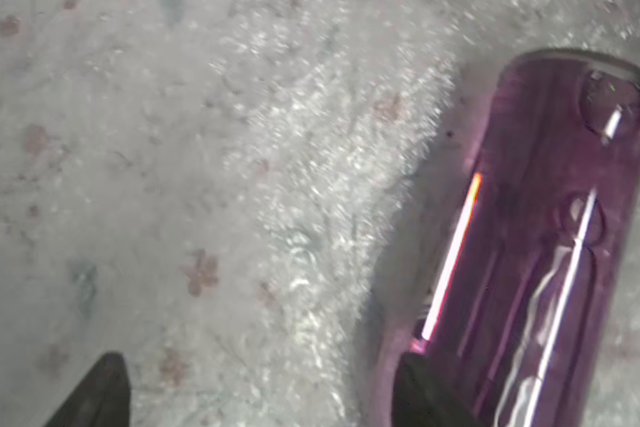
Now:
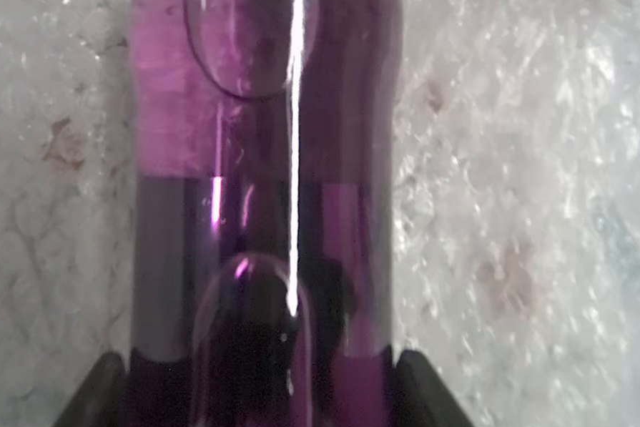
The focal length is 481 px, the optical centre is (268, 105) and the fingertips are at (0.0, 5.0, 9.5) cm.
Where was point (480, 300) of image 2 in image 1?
[614, 344]
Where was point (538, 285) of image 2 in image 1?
out of view
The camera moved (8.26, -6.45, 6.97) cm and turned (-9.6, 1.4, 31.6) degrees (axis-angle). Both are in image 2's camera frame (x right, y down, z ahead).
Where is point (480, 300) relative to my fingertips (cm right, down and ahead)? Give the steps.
Match in image 1: (614, 344)
Lens distortion: small
With the camera's turn undone = (614, 344) rotated by (9.6, -1.4, -31.6) degrees = (635, 54)
Parallax in y = 54 - 300 = -246 px
Pixels from centre = 54 - 105 = -51 px
Depth = (focal length * move down - pixels from centre * move ahead) / parallax = (481 * (-6.45) - (-51) * 6.97) / (-246) = (-3102.45 - (-355.47)) / (-246) = -2746.98 / (-246) = 11.2 cm
Right of the camera ~ 4.9 cm
Down from the camera ~ 4.2 cm
Offset = (right, down, depth) - fingertips = (4.9, 4.2, 11.2) - (0.0, 5.0, 9.5) = (4.9, -0.8, 1.7) cm
Is that point where the fingertips would close? no
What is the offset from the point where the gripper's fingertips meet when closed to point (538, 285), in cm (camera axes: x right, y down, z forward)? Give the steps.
Match in image 1: out of view, so can't triangulate
Depth ~ 11.7 cm
Right of the camera ~ 6.6 cm
Down from the camera ~ 4.1 cm
Offset = (right, down, depth) - fingertips = (6.6, 4.1, 11.7) - (0.0, 5.0, 9.5) = (6.6, -0.9, 2.2) cm
Is that point where the fingertips would close? no
